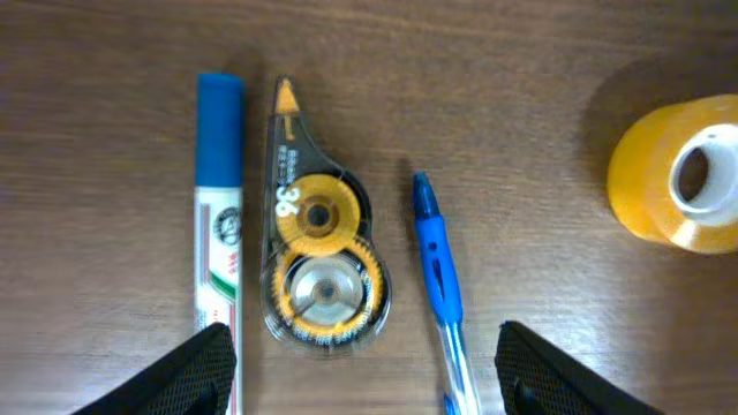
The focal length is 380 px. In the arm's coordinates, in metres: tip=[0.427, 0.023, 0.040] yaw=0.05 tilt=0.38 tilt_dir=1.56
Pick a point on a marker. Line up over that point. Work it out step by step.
Marker: at (219, 231)
Where the gripper would land: (363, 290)
Offset right in the picture ≈ -0.050 m
Offset up in the picture ≈ 0.023 m
Picture right, in the arm's axes = (cos(yaw), sin(yaw)) = (cos(0.05), sin(0.05)) = (0.999, 0.050)
Picture up, in the arm's axes = (-sin(yaw), cos(yaw)) = (-0.050, 0.999)
Move = offset right × picture right + offset up × picture up = -0.050 × (0.999, 0.050) + 0.023 × (-0.050, 0.999) = (-0.051, 0.020) m
New position = tip + move = (0.427, 0.023) + (-0.051, 0.020) = (0.376, 0.043) m
Length of the move = √((-0.051)² + 0.020²) = 0.055 m
Lined up before moving (within 0.02 m)? 0.055 ≥ 0.02, so no
